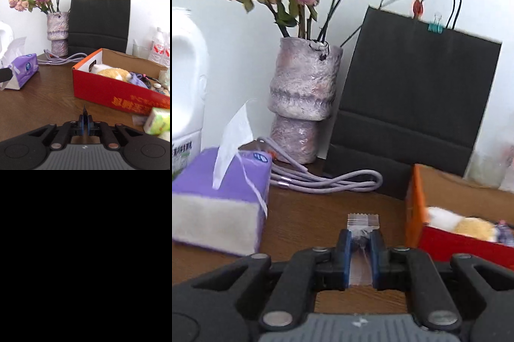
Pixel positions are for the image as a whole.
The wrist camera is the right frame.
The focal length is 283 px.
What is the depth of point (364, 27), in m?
0.454
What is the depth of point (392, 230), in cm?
39.7
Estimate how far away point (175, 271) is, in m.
0.210
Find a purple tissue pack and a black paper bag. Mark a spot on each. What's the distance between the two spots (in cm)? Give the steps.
Purple tissue pack: pixel (219, 201), depth ≈ 23.5 cm
Black paper bag: pixel (415, 103), depth ≈ 47.5 cm
Offset in the image plane ≈ 26.7 cm
Depth offset = 47.5 - 23.5 = 24.0 cm
Distance = √(offset in the image plane² + depth offset²) = √(26.7² + 24.0²) = 35.9 cm
